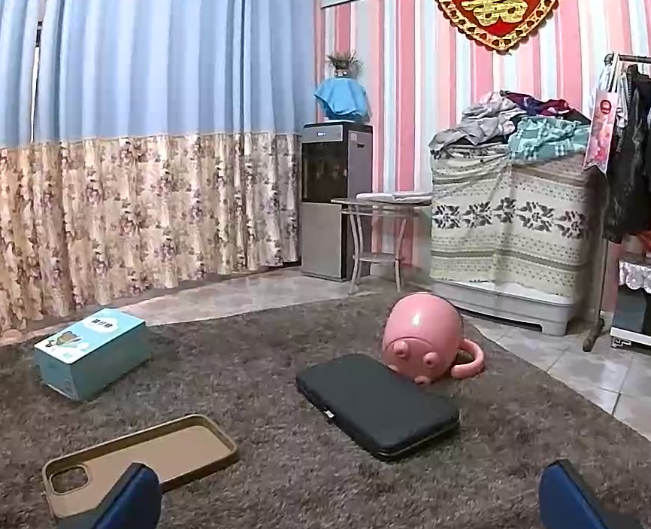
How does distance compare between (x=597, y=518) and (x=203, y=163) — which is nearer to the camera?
(x=597, y=518)

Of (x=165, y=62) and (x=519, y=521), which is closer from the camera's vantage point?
(x=519, y=521)

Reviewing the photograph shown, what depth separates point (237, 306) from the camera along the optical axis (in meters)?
2.442

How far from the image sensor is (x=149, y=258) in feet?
8.416

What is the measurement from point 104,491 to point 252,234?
2.802m

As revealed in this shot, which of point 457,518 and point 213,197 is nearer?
point 457,518

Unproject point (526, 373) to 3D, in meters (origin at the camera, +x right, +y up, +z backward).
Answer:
(0.202, -0.105, -0.427)

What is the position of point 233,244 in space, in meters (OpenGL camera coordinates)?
(-0.588, 0.134, -2.949)

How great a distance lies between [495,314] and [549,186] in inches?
26.33

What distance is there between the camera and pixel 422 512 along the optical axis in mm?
253

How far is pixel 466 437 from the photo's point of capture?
336 mm

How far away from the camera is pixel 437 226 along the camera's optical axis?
2280 millimetres

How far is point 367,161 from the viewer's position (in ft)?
9.837

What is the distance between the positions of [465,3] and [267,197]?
1.788 metres

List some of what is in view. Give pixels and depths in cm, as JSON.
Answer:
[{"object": "pink pig-faced mug", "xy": [422, 340], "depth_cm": 41.6}, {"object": "teal box", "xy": [92, 352], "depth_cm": 40.0}, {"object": "tan phone case", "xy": [172, 451], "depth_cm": 32.1}, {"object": "black flat case", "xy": [375, 403], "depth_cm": 36.5}]

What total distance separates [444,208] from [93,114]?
188.3cm

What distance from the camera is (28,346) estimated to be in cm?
49.3

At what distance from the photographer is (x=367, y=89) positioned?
2.985 metres
